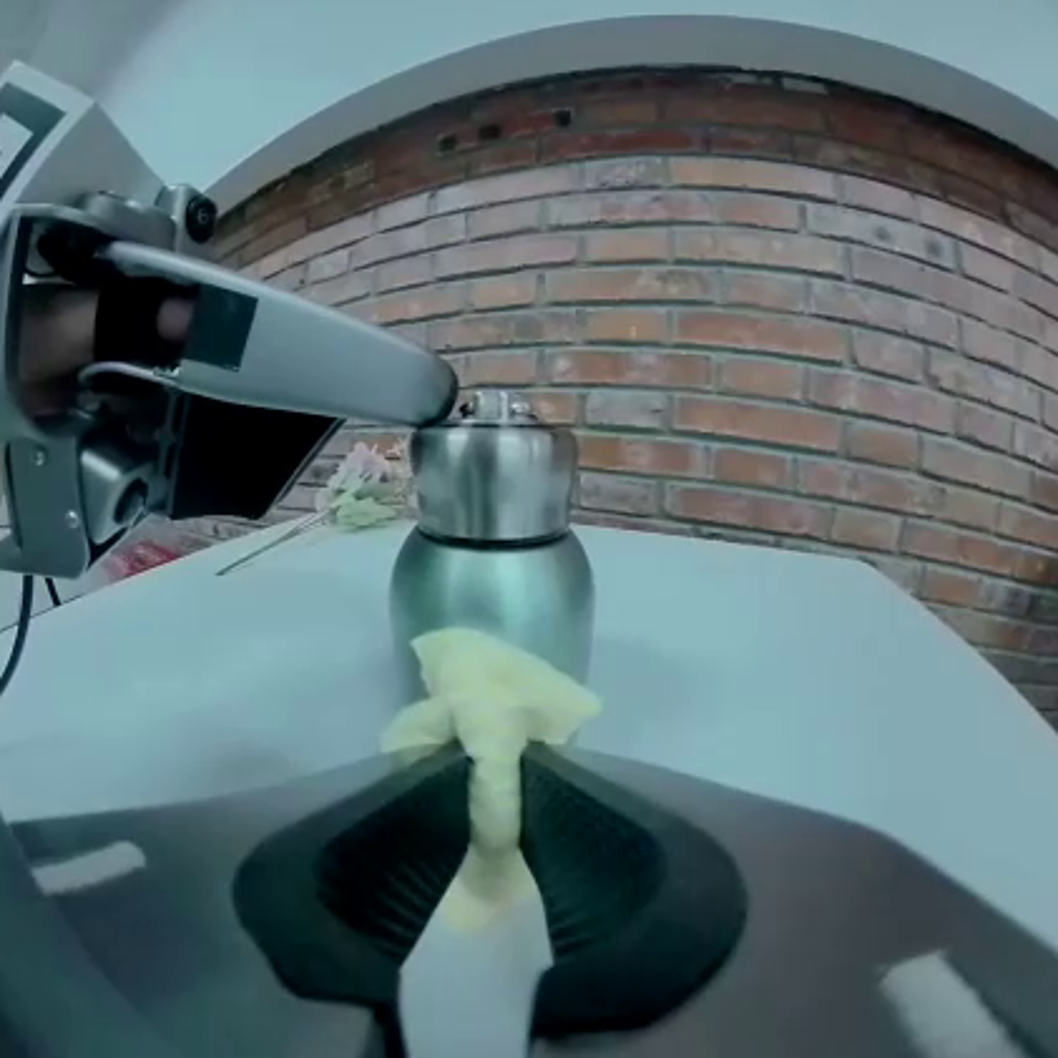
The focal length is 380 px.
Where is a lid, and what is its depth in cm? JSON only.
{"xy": [491, 473], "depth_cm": 10.4}
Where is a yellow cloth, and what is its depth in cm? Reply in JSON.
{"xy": [503, 699], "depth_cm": 10.7}
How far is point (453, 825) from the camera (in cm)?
9.4
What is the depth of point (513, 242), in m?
0.49
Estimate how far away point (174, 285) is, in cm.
7.0
